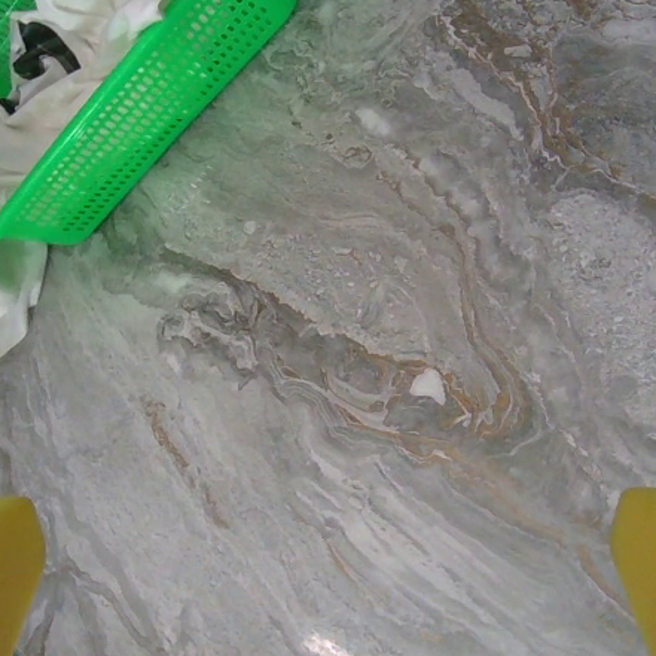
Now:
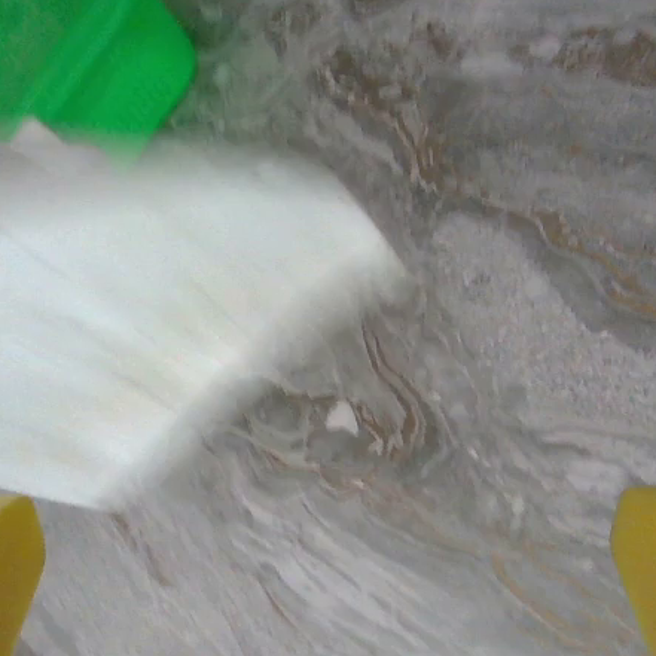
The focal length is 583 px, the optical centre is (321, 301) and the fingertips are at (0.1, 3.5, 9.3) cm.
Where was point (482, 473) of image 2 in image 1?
[578, 461]
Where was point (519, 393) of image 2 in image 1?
[630, 386]
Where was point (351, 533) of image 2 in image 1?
[427, 502]
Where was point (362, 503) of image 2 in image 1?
[442, 474]
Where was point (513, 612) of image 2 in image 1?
[596, 602]
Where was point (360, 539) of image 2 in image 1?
[436, 509]
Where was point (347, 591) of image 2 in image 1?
[416, 558]
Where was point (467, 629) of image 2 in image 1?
[543, 613]
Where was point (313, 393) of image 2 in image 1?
[399, 357]
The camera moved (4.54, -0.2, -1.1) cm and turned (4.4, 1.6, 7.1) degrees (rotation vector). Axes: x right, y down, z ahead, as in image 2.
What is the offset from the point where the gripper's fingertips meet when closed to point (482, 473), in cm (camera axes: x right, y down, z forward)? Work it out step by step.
In image 1: (578, 461)
Lens distortion: small
Corrected for the turn = (578, 461) rotated by (-4.4, -1.6, -7.1) degrees = (585, 475)
Parallax in x = 585 − 482 = 103 px
Pixels from centre = 585 − 321 = 264 px
Depth = (focal length × move right − pixels from centre × move ahead) / parallax = (583 × 4.54 − 264 × (-1.1)) / 103 = (2646.82 − (-290.4)) / 103 = 2937.22 / 103 = 28.5 cm
Right of the camera = (x − centre x) × depth / focal length = (482 − 321) × 28.5 / 583 = 7.9 cm
Down from the camera = (y − centre y) × depth / focal length = (473 − 301) × 28.5 / 583 = 8.4 cm
Offset = (right, down, depth) − fingertips = (7.9, 8.4, 28.5) − (0.1, 3.5, 9.3) = (7.8, 4.9, 19.2) cm
Between the fingers? no
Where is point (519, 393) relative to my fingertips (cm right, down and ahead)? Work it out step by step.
In image 1: (630, 386)
Lens distortion: small
Corrected for the turn = (630, 386) rotated by (-4.4, -1.6, -7.1) degrees = (624, 393)
Parallax in x = 624 − 519 = 105 px
Pixels from centre = 624 − 321 = 303 px
Depth = (focal length × move right − pixels from centre × move ahead) / parallax = (583 × 4.54 − 303 × (-1.1)) / 105 = (2646.82 − (-333.3)) / 105 = 2980.12 / 105 = 28.4 cm
Right of the camera = (x − centre x) × depth / focal length = (519 − 321) × 28.4 / 583 = 9.6 cm
Down from the camera = (y − centre y) × depth / focal length = (393 − 301) × 28.4 / 583 = 4.5 cm
Offset = (right, down, depth) − fingertips = (9.6, 4.5, 28.4) − (0.1, 3.5, 9.3) = (9.5, 1.0, 19.1) cm
Between the fingers? no
